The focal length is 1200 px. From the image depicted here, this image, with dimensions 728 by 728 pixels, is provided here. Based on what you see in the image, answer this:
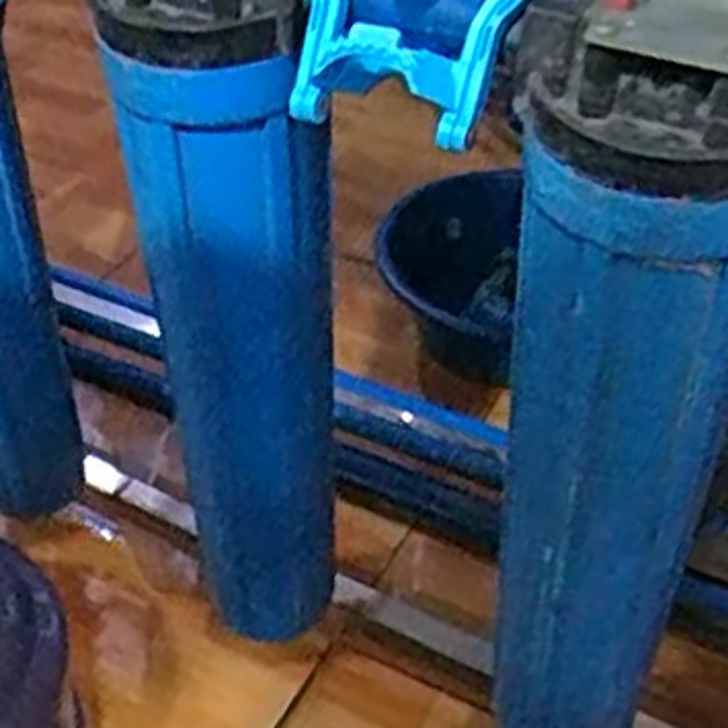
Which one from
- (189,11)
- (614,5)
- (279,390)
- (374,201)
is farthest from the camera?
(374,201)

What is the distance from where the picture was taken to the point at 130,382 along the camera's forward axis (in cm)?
133.6

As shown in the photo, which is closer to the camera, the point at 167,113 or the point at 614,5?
the point at 614,5

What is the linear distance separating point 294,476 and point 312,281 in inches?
5.93

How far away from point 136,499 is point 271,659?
225 mm

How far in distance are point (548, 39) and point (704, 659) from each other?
84.6 cm

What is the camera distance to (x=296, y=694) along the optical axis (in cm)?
120.3

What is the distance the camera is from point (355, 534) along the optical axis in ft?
4.56

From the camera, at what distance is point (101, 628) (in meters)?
1.25

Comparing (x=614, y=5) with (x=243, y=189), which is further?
(x=243, y=189)

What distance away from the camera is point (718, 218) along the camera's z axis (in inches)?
20.02

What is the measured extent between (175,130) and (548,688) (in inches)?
16.99

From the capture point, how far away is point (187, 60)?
0.58m

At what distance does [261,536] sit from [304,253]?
240 mm

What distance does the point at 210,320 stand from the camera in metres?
0.72

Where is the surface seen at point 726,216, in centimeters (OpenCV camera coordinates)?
(14.9, -6.1, 50.8)

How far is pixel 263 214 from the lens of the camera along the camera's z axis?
0.67 metres

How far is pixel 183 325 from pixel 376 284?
840mm

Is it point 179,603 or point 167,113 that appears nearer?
point 167,113

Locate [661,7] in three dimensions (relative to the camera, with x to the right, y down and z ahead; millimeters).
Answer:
(127, -153, 521)

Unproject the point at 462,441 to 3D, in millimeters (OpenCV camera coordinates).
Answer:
(95, 76, 1192)

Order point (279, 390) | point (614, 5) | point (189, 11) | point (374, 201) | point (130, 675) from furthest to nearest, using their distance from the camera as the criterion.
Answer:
point (374, 201) > point (130, 675) > point (279, 390) > point (189, 11) > point (614, 5)

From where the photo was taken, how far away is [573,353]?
608 millimetres
